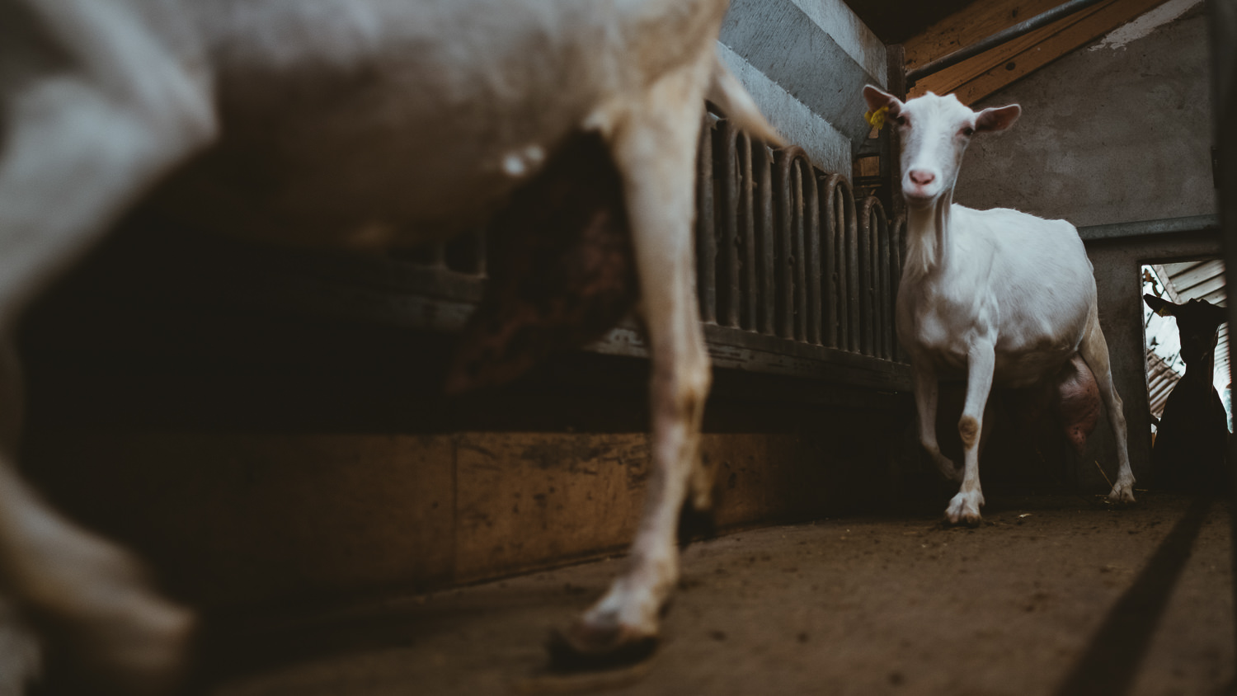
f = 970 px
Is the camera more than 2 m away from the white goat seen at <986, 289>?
Yes.
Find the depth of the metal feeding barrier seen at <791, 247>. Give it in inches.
Roughly 94.5 in.
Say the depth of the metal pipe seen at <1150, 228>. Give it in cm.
Roughly 364.1 cm.
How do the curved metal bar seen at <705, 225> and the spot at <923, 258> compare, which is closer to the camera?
The curved metal bar seen at <705, 225>.
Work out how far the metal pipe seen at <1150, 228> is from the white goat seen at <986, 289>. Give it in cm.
Roughly 163.8 cm.
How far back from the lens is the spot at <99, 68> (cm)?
Roughly 84.2 cm.
